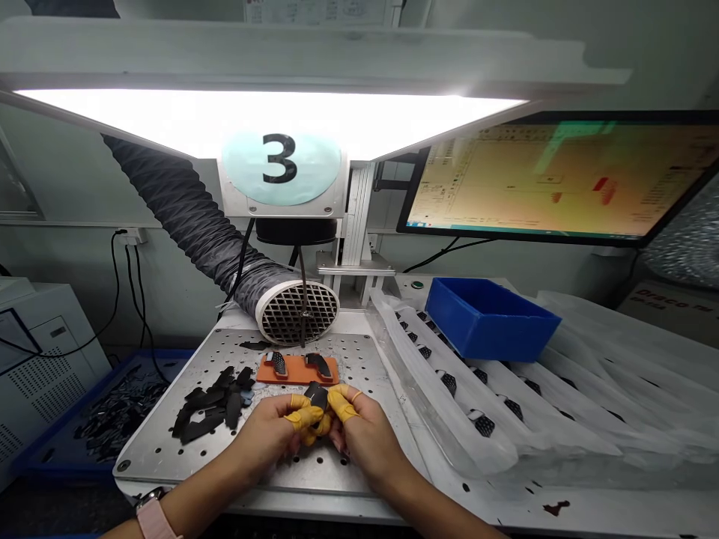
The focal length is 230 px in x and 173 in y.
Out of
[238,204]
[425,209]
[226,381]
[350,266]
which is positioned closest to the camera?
[238,204]

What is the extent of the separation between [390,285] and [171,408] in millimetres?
638

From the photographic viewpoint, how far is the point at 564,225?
1.808 feet

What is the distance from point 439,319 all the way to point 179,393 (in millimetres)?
457

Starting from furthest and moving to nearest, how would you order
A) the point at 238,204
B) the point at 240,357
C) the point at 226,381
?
the point at 240,357 → the point at 226,381 → the point at 238,204

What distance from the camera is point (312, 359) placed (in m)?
0.376

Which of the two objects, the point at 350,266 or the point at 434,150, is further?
the point at 350,266

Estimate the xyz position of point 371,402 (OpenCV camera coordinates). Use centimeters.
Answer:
(1.0, 19.2, 27.2)

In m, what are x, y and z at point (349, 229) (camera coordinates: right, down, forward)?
(-0.024, -0.117, 0.520)

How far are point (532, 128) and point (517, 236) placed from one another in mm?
245

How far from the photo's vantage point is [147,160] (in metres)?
0.392

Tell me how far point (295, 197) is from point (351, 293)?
56.1 cm

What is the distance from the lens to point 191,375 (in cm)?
31.5

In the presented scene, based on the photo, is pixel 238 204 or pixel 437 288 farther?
pixel 437 288

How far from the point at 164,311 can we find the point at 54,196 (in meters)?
0.804

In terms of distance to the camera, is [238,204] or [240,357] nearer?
[238,204]

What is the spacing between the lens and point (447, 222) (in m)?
0.523

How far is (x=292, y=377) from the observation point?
34.4cm

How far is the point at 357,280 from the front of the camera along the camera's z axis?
71.2 centimetres

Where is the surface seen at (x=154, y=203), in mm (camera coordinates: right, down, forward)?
(-452, -197, 427)

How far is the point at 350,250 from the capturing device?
550 millimetres

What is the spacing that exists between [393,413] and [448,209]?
45.7cm

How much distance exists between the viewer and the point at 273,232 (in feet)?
0.723
